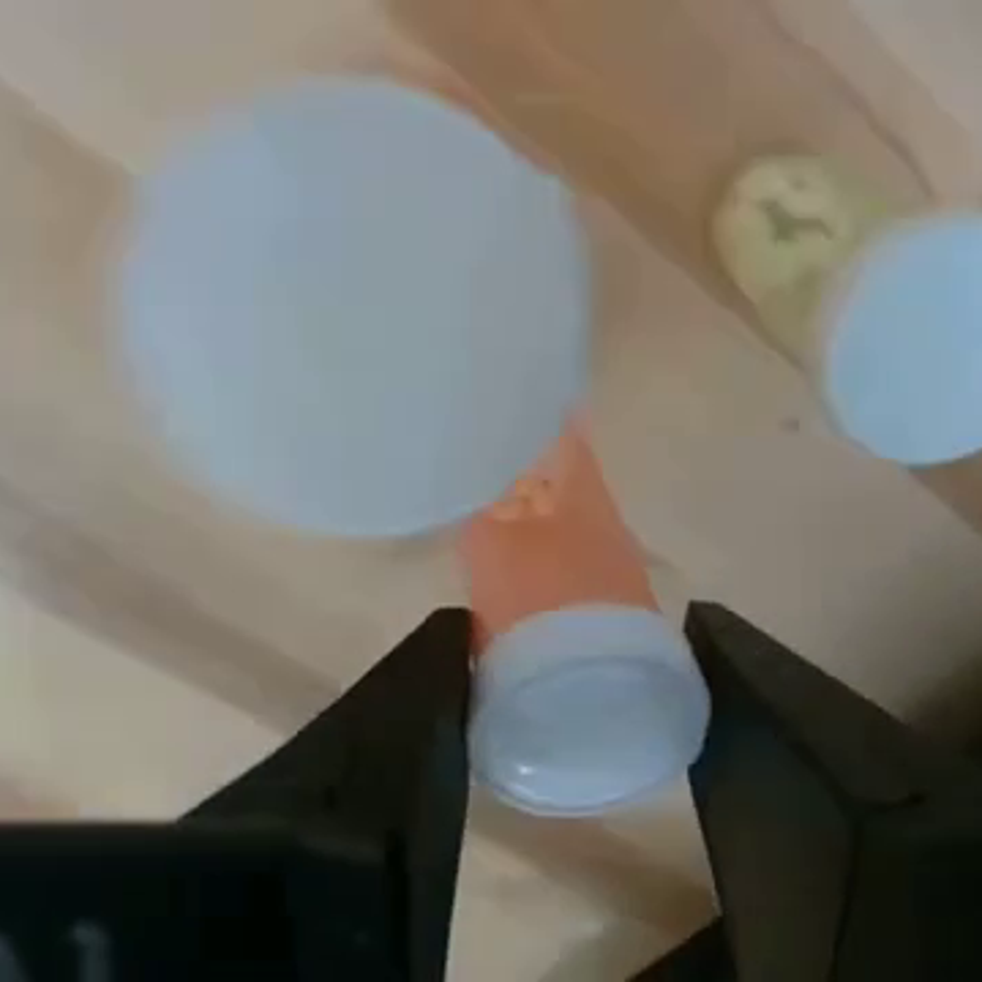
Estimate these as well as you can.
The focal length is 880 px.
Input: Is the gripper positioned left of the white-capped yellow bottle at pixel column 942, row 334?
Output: Yep.
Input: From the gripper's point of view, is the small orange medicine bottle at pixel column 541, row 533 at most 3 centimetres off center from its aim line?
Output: Yep.
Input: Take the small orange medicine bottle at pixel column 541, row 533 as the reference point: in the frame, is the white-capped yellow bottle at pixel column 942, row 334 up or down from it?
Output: Up.
